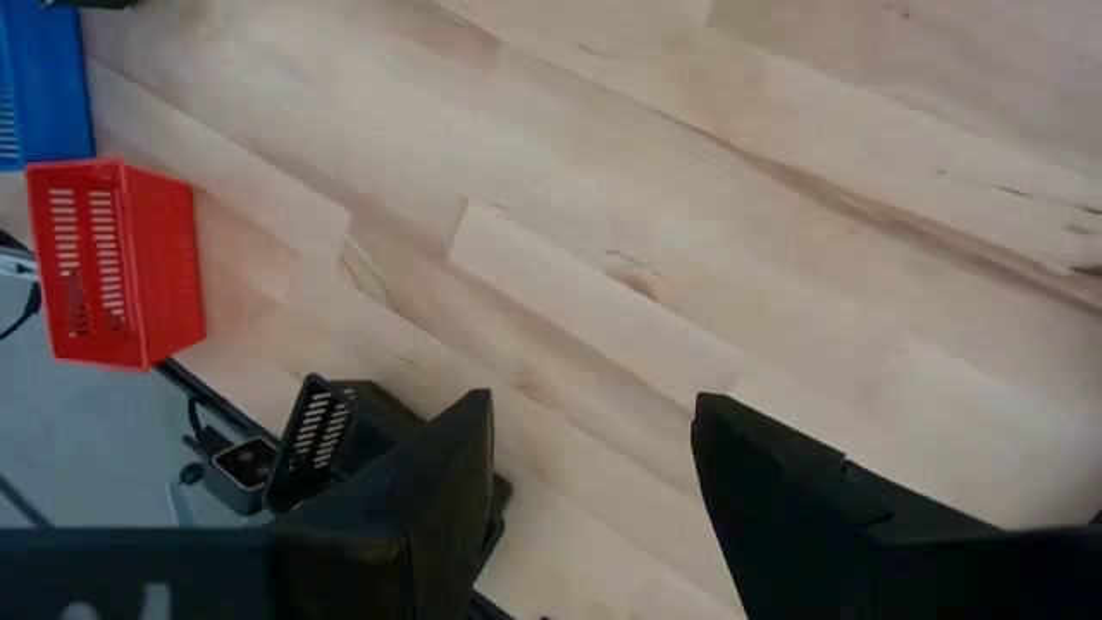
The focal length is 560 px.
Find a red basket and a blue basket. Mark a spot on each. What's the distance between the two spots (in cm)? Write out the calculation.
Red basket: pixel (143, 283), depth ≈ 39.7 cm
Blue basket: pixel (43, 88), depth ≈ 43.5 cm
Offset across the image ≈ 18.7 cm
Depth offset = 43.5 − 39.7 = 3.8 cm
Straight-line distance = √(offset across the image² + depth offset²) = √(18.7² + 3.8²) = 19.1 cm
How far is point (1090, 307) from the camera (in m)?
0.257
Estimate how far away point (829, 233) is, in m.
0.290
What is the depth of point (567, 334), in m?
0.346
